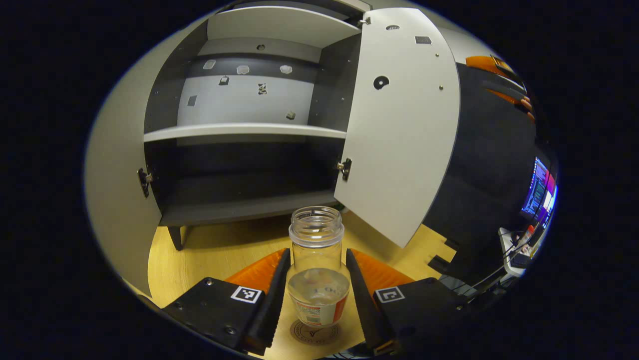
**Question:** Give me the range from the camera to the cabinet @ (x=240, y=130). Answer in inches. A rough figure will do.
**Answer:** Looks like 10in.

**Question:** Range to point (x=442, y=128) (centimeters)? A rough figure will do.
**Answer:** Somewhere near 18cm.

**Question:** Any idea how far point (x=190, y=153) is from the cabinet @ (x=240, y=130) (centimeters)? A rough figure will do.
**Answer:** I'd say 30cm.

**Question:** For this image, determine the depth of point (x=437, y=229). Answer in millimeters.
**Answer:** Depth: 796mm.

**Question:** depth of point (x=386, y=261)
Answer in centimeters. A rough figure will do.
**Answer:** About 36cm.

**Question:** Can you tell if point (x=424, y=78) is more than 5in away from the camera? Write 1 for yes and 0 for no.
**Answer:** 1

